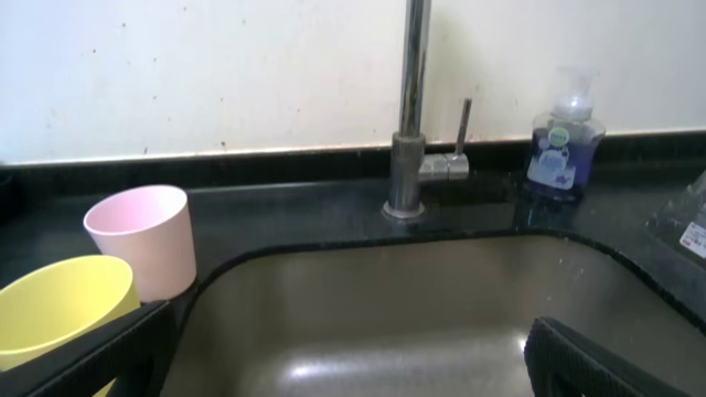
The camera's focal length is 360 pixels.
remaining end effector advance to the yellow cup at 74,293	0.107 m.
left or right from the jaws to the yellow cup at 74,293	Left.
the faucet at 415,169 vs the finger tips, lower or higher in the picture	Higher.
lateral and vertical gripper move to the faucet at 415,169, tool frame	0.067 m right and 0.087 m down.
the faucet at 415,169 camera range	0.414 m.
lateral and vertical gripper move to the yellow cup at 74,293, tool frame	0.186 m left and 0.090 m down.
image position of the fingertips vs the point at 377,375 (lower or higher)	Higher.
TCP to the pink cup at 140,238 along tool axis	0.156 m.
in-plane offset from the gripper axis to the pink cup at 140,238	0.165 m left and 0.079 m down.
